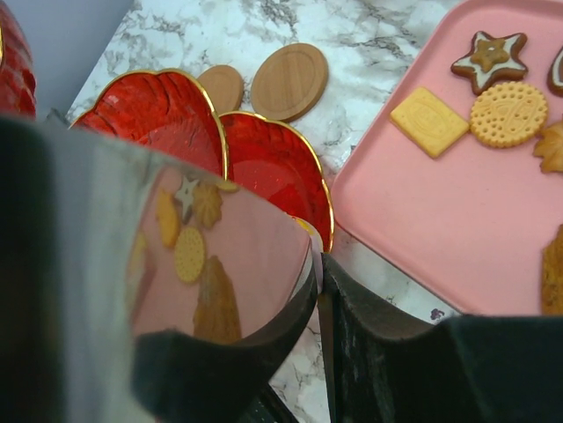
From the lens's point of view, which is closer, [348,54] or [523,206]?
[523,206]

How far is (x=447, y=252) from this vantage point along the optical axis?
251 millimetres

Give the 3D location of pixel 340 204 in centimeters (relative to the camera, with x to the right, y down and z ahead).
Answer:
(4.9, -0.9, 30.1)

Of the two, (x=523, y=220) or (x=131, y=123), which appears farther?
(x=131, y=123)

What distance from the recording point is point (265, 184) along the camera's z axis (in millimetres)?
342

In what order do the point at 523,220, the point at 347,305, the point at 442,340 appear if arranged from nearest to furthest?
the point at 442,340
the point at 347,305
the point at 523,220

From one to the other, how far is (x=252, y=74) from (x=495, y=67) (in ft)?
0.813

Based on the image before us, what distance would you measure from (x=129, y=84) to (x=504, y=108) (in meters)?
0.276

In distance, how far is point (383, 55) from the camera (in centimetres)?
31.7

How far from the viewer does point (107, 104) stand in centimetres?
27.3

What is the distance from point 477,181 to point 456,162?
0.021m

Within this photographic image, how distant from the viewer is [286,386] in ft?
0.959

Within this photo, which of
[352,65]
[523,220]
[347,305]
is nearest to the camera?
[347,305]

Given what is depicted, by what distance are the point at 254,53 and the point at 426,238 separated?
0.288 m

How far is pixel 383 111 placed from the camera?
292 millimetres

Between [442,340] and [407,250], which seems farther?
[407,250]

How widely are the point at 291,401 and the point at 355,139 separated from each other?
233mm

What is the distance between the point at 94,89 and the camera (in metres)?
0.578

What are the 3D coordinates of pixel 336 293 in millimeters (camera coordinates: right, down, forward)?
(16, 24, 107)

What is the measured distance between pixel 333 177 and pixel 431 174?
0.084 meters

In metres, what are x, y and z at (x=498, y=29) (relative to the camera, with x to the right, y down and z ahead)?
(0.167, -0.144, 0.266)

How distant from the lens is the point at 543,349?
0.036 metres

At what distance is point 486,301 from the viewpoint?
9.12 inches
